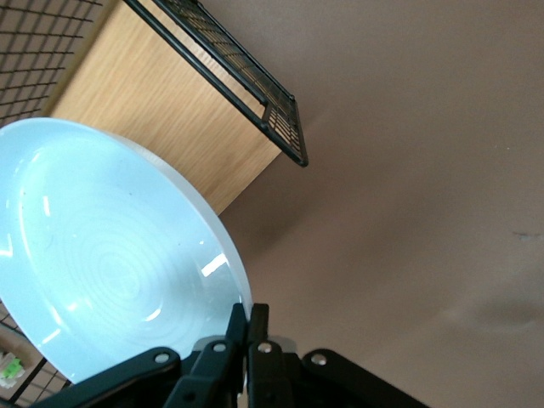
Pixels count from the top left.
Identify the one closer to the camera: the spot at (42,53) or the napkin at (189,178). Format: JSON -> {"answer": null}
Tell me the distance from the viewpoint to the spot at (232,65). Give it in inches. Format: JSON -> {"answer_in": 7.9}
Would the spot at (284,291) be more than 40 inches from the camera in this shot? Format: JSON -> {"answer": false}
Point to the plate, then give the depth in inches. Format: JSON -> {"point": [102, 263], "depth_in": 7.3}
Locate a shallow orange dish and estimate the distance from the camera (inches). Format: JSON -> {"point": null, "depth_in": null}
